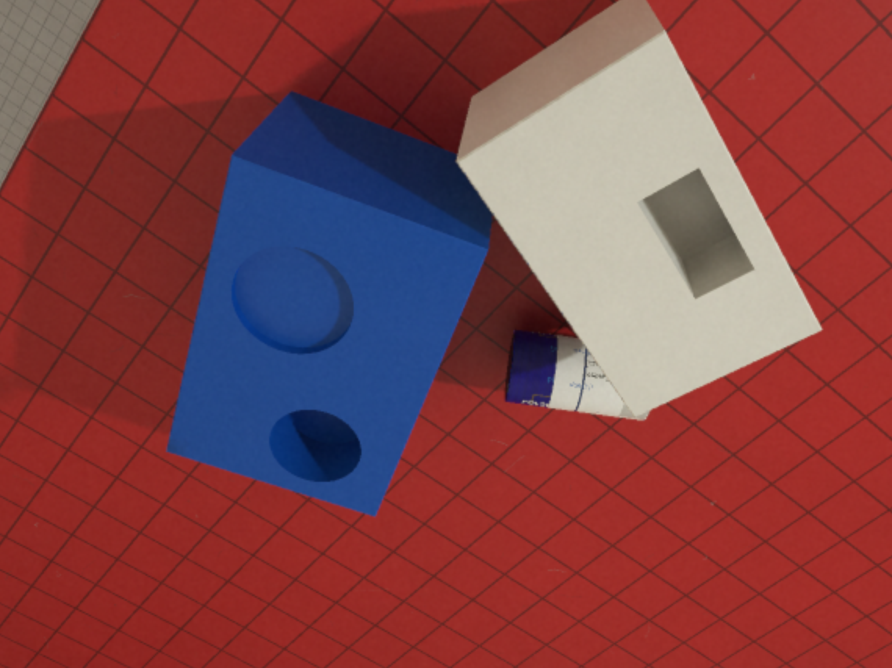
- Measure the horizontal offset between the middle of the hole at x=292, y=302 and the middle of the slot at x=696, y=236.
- 0.111 meters
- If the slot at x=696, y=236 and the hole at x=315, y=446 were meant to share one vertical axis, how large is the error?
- 0.131 meters
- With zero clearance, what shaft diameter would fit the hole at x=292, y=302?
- 0.034 meters
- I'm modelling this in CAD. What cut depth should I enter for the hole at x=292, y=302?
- 0.003 meters
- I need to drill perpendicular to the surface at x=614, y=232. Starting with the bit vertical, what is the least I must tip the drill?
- 0°
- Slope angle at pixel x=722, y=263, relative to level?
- 90°
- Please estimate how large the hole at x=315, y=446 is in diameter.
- 0.029 meters
